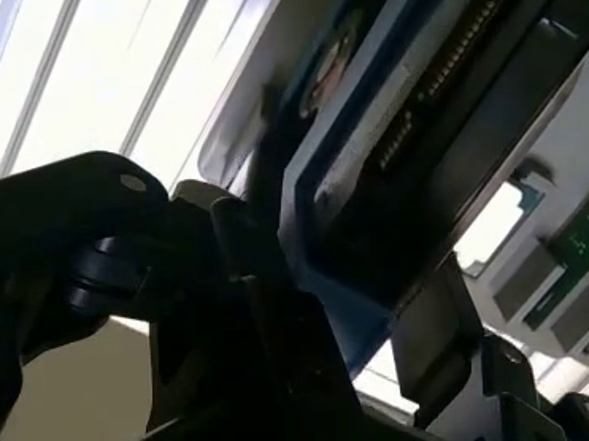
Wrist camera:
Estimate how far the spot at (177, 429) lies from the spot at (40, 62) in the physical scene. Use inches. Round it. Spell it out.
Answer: Eight inches.
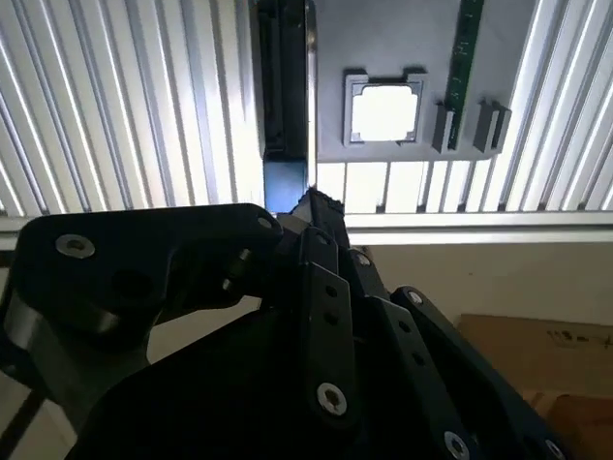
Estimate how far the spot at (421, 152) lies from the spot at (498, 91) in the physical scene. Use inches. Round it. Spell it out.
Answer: Three inches.
